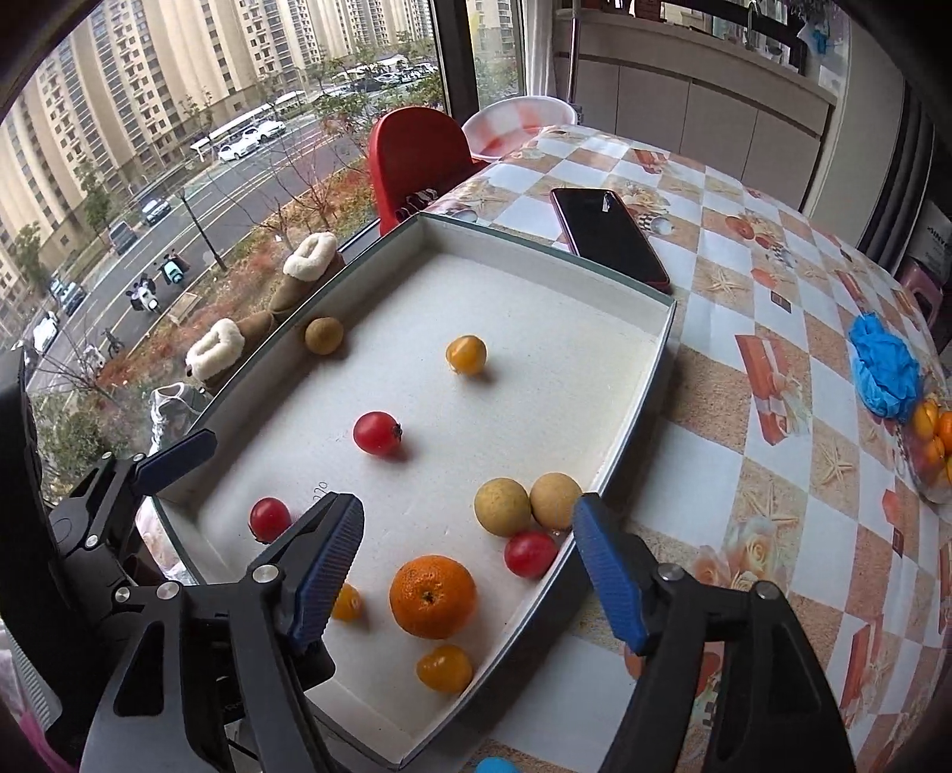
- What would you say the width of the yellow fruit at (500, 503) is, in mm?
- I'd put it at 24 mm.
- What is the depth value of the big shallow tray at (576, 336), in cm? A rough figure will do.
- Estimated at 23 cm.
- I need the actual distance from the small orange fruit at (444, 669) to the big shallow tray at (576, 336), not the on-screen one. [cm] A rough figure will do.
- Close to 20 cm.
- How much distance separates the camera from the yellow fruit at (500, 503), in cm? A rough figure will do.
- The yellow fruit at (500, 503) sits about 15 cm away.
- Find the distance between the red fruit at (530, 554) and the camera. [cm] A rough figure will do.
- Its depth is about 15 cm.
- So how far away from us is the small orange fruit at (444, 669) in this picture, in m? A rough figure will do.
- Around 0.12 m.
